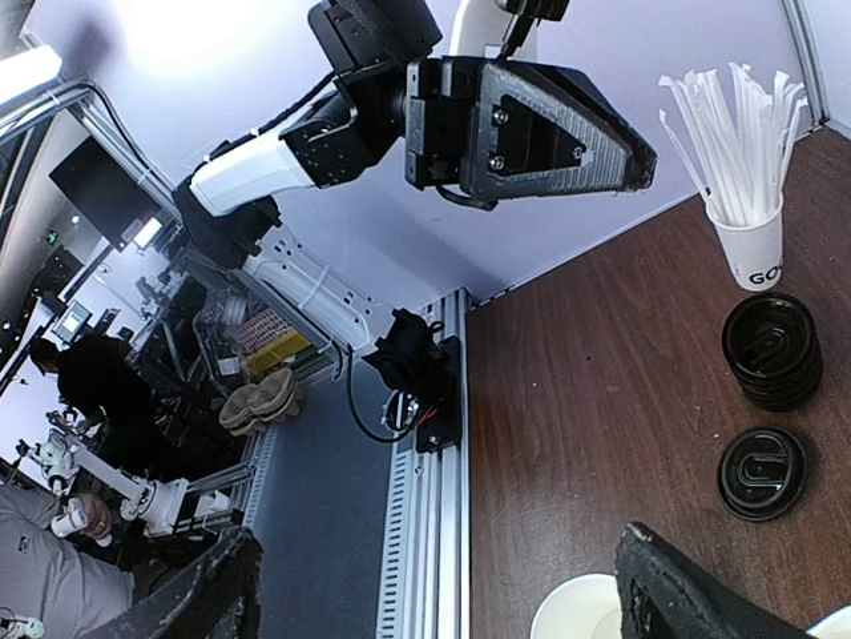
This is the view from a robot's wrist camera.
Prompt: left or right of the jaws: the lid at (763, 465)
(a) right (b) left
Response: a

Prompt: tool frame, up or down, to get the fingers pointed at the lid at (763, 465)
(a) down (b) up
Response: a

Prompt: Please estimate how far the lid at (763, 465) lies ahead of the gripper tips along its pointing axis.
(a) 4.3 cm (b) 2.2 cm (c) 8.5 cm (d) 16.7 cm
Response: d

